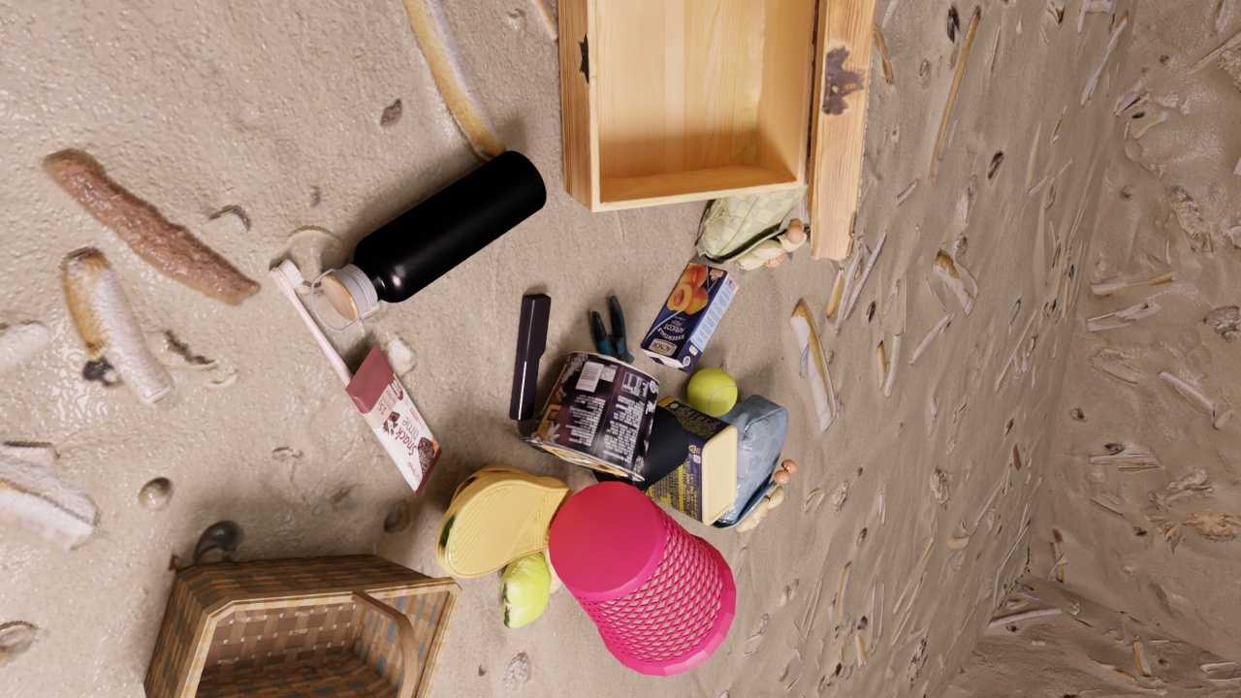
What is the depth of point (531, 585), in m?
1.00
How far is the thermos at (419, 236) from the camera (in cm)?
75.8
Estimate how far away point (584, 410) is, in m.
0.90
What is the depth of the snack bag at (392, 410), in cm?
81.0
